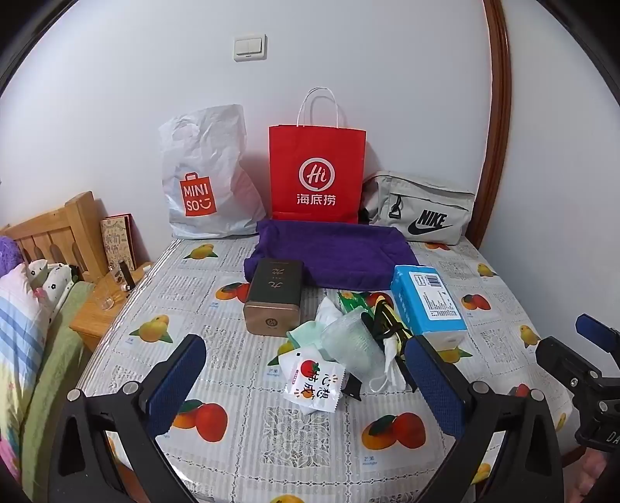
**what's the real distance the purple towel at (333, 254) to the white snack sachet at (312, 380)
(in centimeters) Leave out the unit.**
33.3

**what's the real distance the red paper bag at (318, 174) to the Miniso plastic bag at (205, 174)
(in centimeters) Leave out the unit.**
26.2

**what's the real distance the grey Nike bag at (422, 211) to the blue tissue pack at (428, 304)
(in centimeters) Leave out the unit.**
33.4

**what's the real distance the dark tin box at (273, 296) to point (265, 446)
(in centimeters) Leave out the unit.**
20.5

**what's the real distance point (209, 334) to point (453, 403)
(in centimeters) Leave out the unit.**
35.4

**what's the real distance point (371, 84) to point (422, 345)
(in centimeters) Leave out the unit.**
69.5

